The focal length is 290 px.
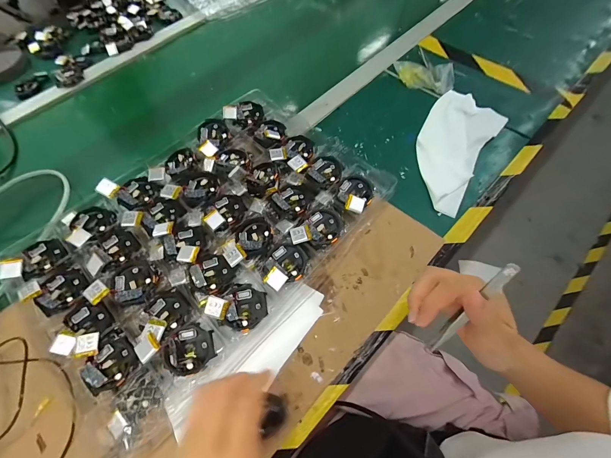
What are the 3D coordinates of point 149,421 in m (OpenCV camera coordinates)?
(-0.158, 0.195, 0.293)

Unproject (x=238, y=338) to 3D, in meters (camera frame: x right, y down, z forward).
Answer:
(-0.074, 0.121, 0.320)

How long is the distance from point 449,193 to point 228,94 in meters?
0.454

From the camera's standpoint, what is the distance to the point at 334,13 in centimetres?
87.9

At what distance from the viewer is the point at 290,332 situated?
0.380m

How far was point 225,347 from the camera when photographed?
0.318 m

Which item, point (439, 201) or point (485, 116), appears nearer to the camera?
point (439, 201)

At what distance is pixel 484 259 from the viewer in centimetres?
130.8

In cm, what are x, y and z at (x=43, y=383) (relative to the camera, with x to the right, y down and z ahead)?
(-29.9, 17.6, 32.9)

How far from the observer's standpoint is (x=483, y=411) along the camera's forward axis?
1.333 feet

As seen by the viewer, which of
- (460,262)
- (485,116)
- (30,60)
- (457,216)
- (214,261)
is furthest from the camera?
(460,262)

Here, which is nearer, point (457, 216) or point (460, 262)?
point (457, 216)

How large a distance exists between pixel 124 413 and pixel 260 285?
18.4 centimetres

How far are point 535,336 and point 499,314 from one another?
1242 millimetres

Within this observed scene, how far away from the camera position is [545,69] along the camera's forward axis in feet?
1.819

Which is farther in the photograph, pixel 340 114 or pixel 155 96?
pixel 155 96

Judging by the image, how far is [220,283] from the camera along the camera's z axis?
1.117 ft

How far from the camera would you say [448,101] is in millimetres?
486

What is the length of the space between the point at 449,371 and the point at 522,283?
91.4 cm

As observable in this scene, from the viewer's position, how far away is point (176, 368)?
0.977 feet

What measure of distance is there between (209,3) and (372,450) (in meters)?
0.975

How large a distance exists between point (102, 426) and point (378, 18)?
144.7cm

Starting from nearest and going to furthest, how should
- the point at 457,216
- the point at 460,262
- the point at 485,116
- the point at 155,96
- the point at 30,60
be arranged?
the point at 457,216 → the point at 485,116 → the point at 155,96 → the point at 30,60 → the point at 460,262
